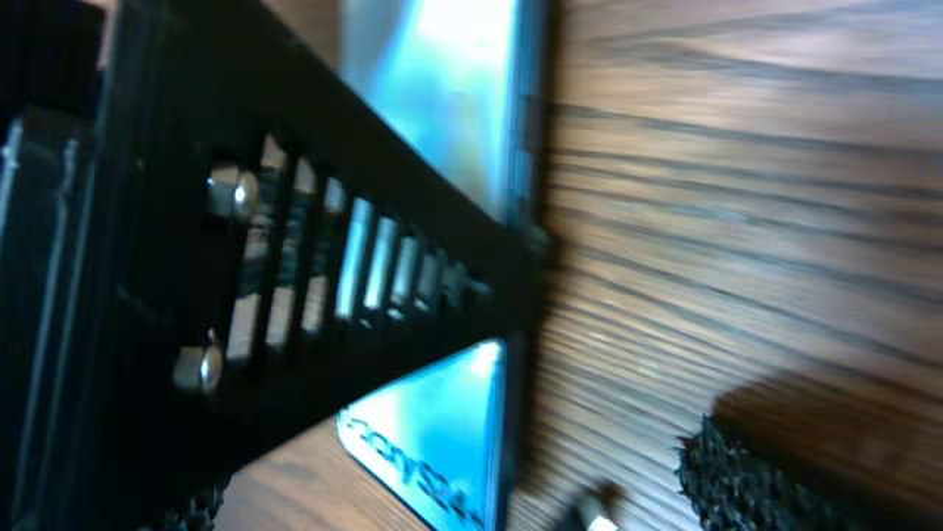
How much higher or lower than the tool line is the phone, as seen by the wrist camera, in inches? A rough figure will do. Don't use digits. Three inches up.
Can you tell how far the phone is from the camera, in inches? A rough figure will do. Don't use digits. Five inches.
